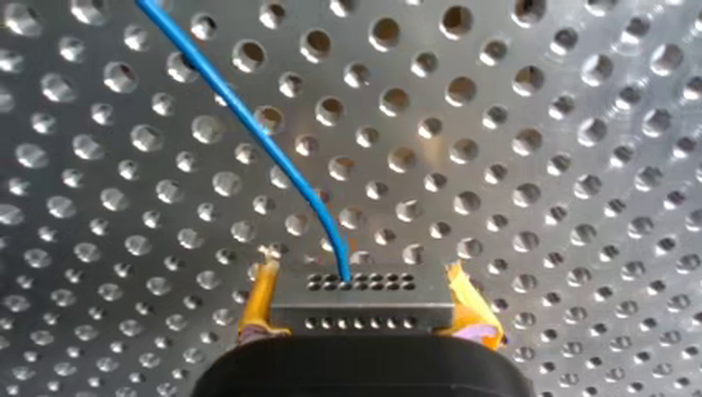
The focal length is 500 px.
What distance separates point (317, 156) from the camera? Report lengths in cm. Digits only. 16.4
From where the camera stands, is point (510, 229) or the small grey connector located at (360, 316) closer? small grey connector located at (360, 316)
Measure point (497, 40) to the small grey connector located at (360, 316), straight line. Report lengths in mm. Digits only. 89
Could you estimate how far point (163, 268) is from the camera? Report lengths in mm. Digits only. 191
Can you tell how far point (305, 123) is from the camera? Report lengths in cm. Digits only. 15.8
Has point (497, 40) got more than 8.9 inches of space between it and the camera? no
